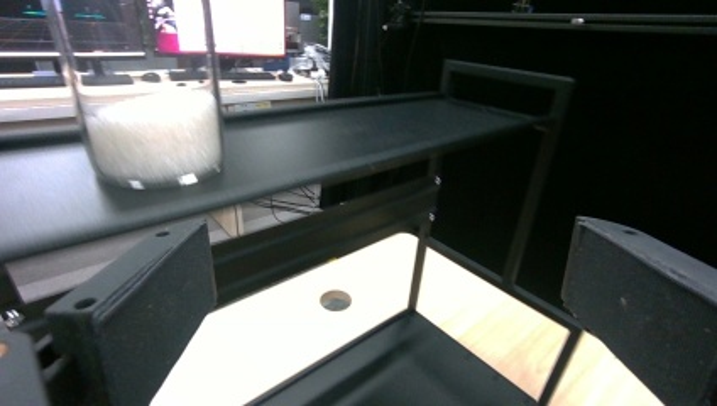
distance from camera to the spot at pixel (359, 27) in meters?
Approx. 1.314 m

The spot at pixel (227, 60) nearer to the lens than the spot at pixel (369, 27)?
No

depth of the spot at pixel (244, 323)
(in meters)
Approx. 0.509 m

